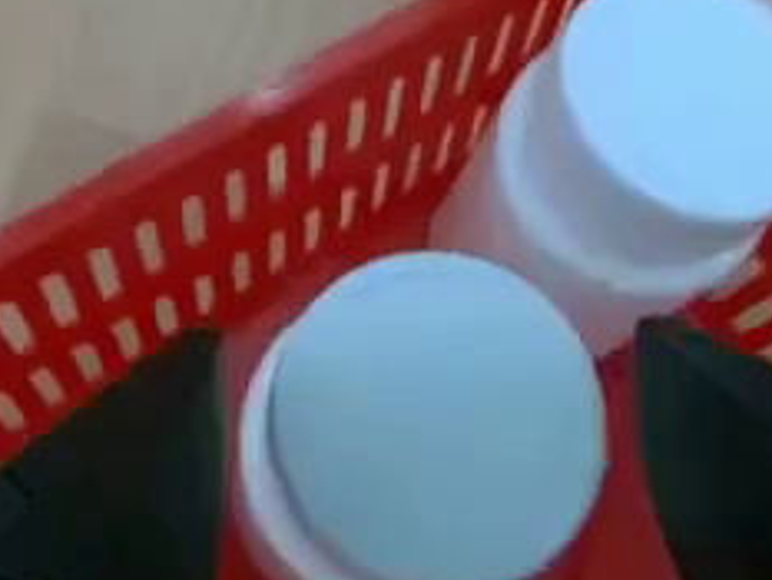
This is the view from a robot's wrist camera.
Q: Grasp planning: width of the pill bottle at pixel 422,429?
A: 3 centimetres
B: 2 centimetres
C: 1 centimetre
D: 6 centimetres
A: A
